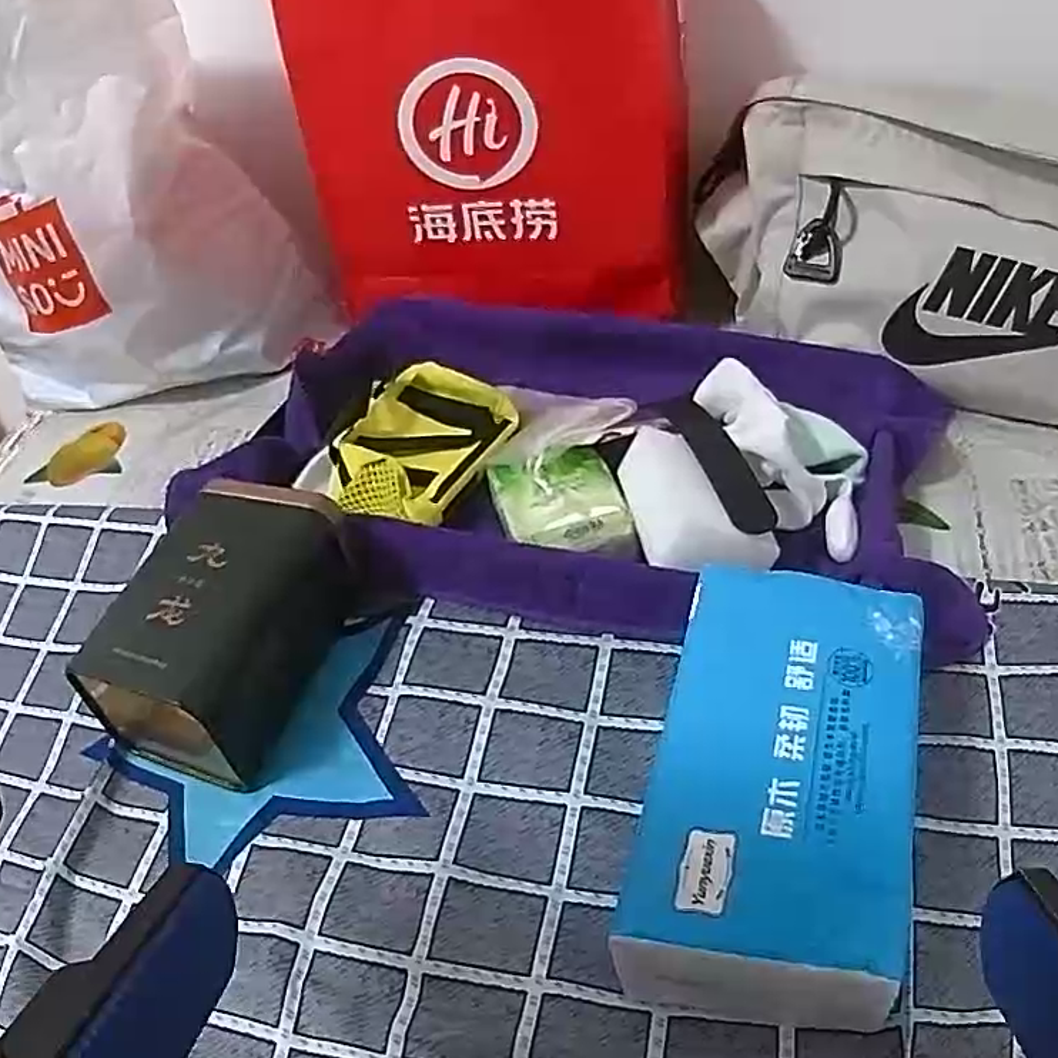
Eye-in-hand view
<question>If only a small patch of counter is free, is the dark green box at <200, 662> the better one to put there rather than the grey Nike bag at <1038, 264>?</question>
<answer>Yes</answer>
<question>Would the grey Nike bag at <1038, 264> fit inside a box that only just holds the dark green box at <200, 662>?</question>
<answer>No</answer>
